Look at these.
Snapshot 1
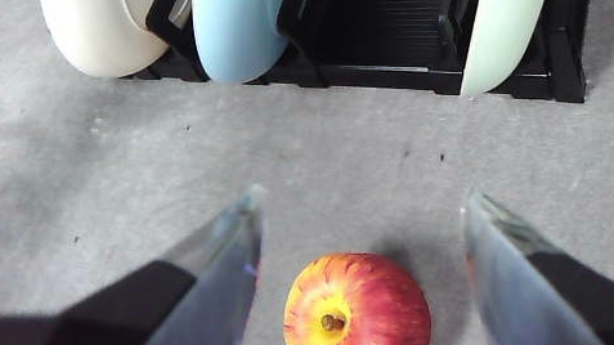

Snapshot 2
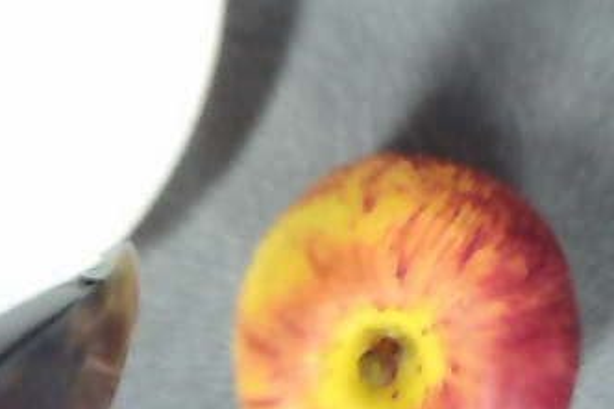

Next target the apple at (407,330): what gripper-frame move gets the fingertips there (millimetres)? left by 2 mm, then down by 19 mm, then forward by 12 mm
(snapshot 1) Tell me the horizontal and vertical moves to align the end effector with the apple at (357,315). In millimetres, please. left by 4 mm, then down by 122 mm
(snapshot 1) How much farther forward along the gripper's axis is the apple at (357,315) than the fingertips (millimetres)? 100 mm
